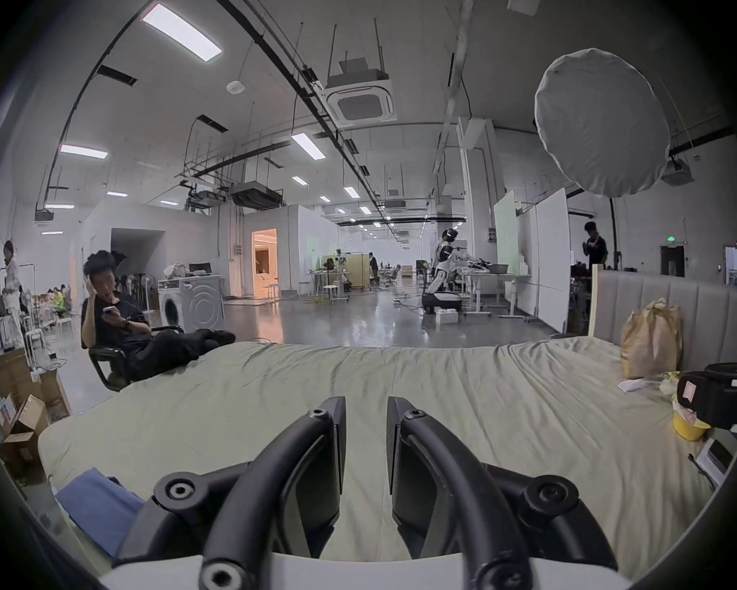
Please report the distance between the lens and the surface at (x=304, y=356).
954 mm
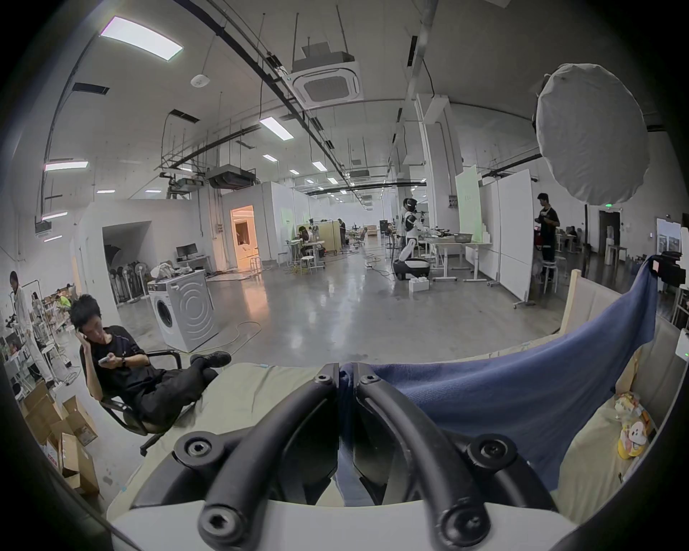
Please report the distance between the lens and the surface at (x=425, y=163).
5277 mm
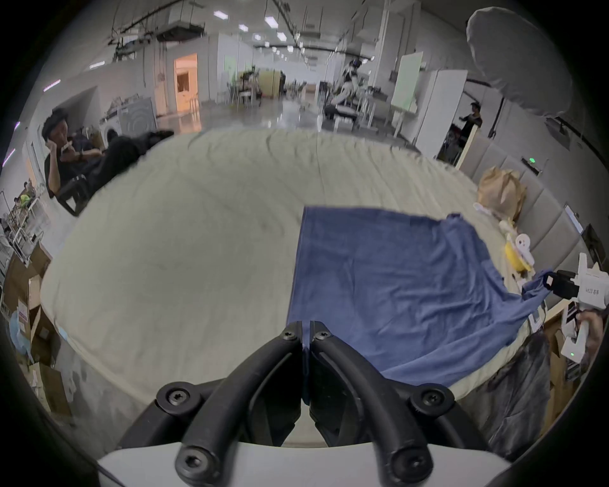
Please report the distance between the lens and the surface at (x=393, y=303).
263 mm
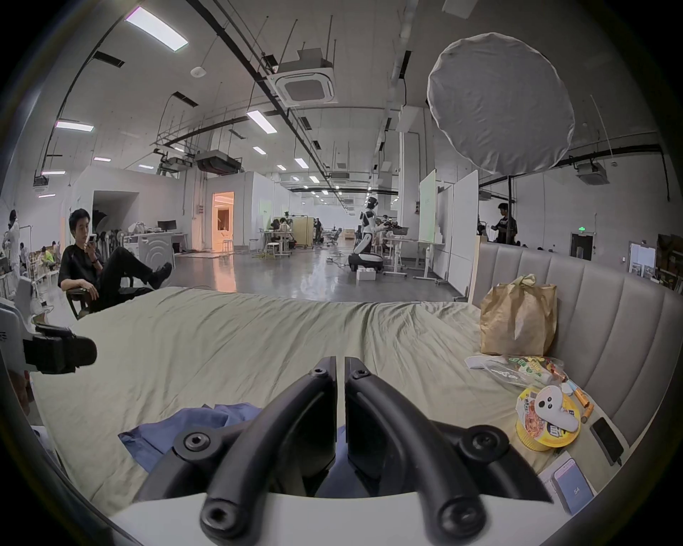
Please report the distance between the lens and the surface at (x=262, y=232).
6771 mm
